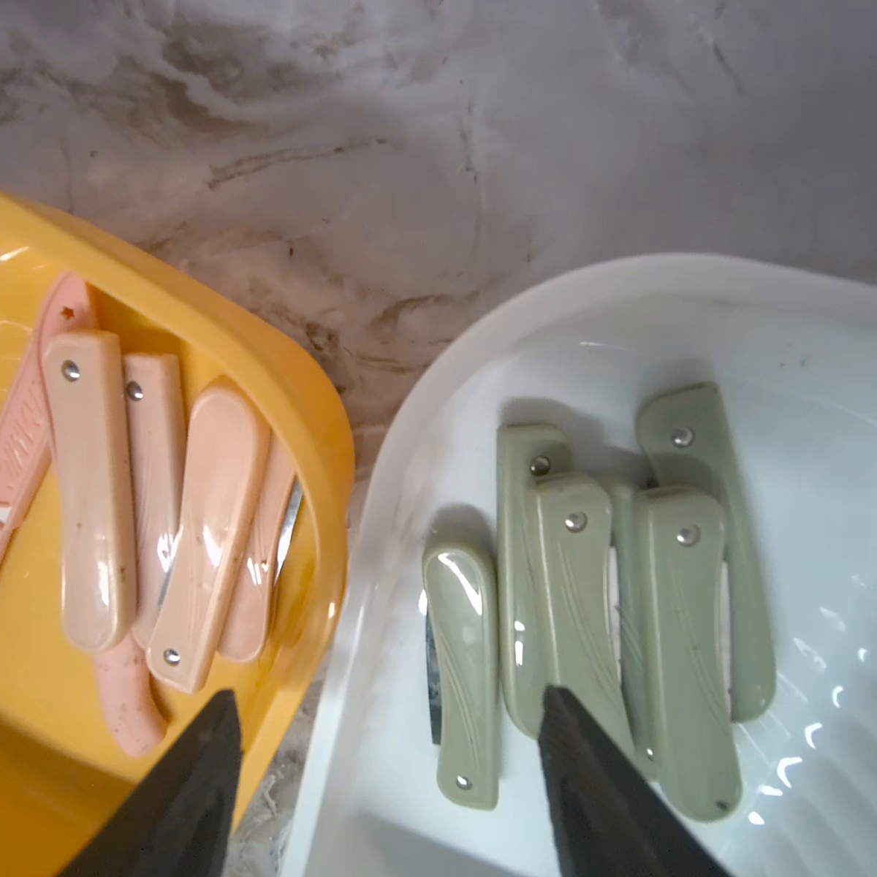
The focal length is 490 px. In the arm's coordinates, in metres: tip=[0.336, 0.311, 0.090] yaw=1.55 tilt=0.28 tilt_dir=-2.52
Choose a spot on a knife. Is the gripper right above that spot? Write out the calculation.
Knife: pixel (11, 470)
Spot straight below the gripper: (430, 566)
Error right in the image ≈ -0.144 m
Error up in the image ≈ 0.021 m
Image right, in the arm's axes = (cos(yaw), sin(yaw)) = (cos(1.55), sin(1.55)) = (0.021, 1.000)
Image up, in the arm's axes = (-sin(yaw), cos(yaw)) = (-1.000, 0.021)
Move = error right × image right + error up × image up = -0.144 × (0.021, 1.000) + 0.021 × (-1.000, 0.021) = (-0.024, -0.144) m
Goal = tip + move = (0.336, 0.311) + (-0.024, -0.144) = (0.312, 0.167) m
Distance to move = √((-0.024)² + (-0.144)²) = 0.146 m
Lined up (within 0.02 m)? 0.146 ≥ 0.02, so no
